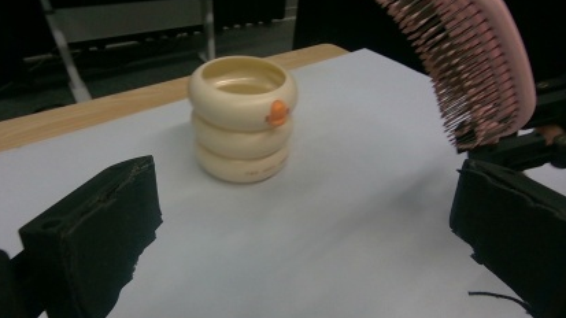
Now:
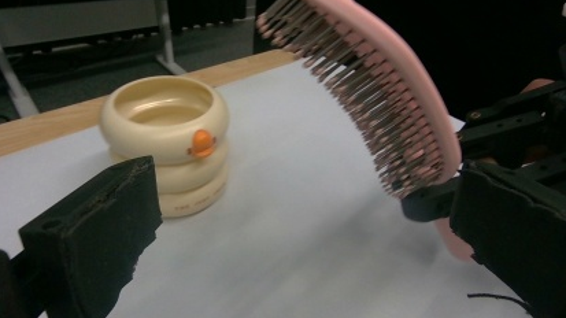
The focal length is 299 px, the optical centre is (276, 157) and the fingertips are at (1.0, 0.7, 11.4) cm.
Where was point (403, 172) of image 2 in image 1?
[472, 126]
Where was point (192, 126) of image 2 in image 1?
[270, 97]
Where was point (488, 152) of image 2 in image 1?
[553, 120]
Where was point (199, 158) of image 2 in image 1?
[273, 127]
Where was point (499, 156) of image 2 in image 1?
[564, 124]
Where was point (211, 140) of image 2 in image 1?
[285, 111]
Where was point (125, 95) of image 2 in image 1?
[209, 70]
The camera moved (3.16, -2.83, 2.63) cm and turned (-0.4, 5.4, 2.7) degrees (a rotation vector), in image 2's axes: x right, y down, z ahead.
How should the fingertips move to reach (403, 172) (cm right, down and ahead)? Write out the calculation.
In image 1: (472, 126)
Lens distortion: small
Without the rotation = (472, 126) rotated by (0.4, -5.4, -2.7) degrees = (433, 118)
Shift in y = 118 - 172 = -54 px
Pixels from centre = 118 - 157 = -39 px
Depth = (focal length * move down - pixels from centre * move ahead) / shift = (299 * (-2.83) - (-39) * 2.63) / (-54) = (-846.17 - (-102.57)) / (-54) = -743.6 / (-54) = 13.8 cm
Right of the camera = (x - centre x) * depth / focal length = (403 - 276) * 13.8 / 299 = 5.9 cm
Down from the camera = (y - centre y) * depth / focal length = (172 - 157) * 13.8 / 299 = 0.7 cm
Offset = (right, down, depth) - fingertips = (5.9, 0.7, 13.8) - (1.0, 0.7, 11.4) = (4.9, 0.0, 2.4) cm
Between the fingers? no
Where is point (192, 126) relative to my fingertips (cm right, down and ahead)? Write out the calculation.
In image 1: (270, 97)
Lens distortion: small
Without the rotation = (270, 97) rotated by (0.4, -5.4, -2.7) degrees = (239, 95)
Shift in x = 239 - 192 = 47 px
Pixels from centre = 239 - 276 = -37 px
Depth = (focal length * move right - pixels from centre * move ahead) / shift = (299 * 3.16 - (-37) * 2.63) / 47 = (944.84 - (-97.31)) / 47 = 1042.15 / 47 = 22.2 cm
Right of the camera = (x - centre x) * depth / focal length = (192 - 276) * 22.2 / 299 = -6.2 cm
Down from the camera = (y - centre y) * depth / focal length = (126 - 157) * 22.2 / 299 = -2.3 cm
Offset = (right, down, depth) - fingertips = (-6.2, -2.3, 22.2) - (1.0, 0.7, 11.4) = (-7.2, -3.0, 10.8) cm
Between the fingers? no
